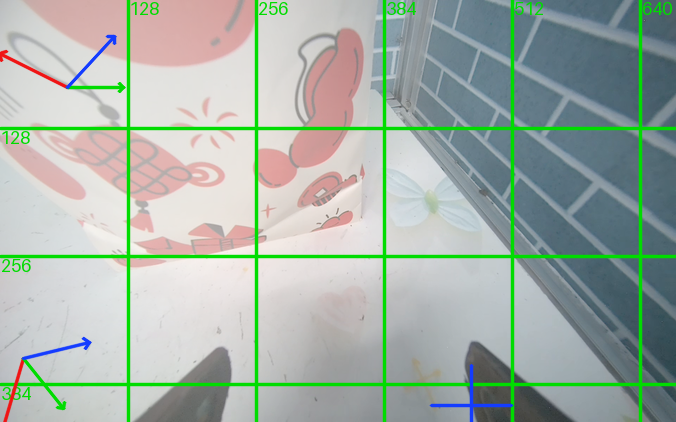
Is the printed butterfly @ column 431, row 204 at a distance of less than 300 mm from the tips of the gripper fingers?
yes
